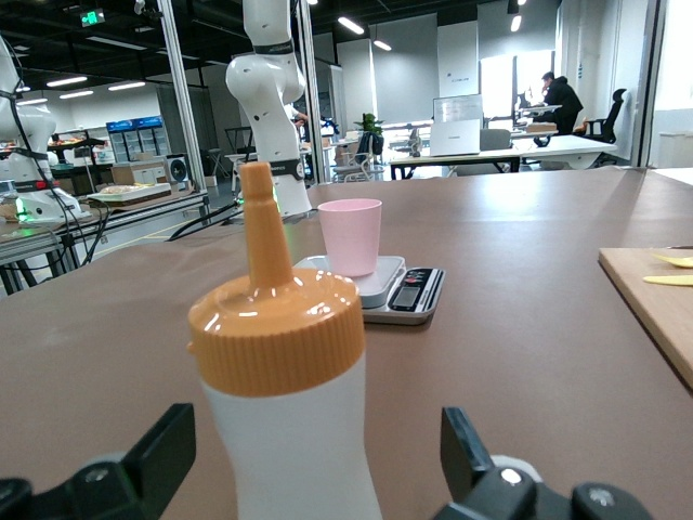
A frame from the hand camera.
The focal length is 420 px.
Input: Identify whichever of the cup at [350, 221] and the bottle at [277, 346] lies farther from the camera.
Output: the cup
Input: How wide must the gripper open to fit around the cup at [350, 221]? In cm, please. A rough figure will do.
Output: about 7 cm
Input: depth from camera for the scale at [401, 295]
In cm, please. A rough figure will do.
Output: about 48 cm
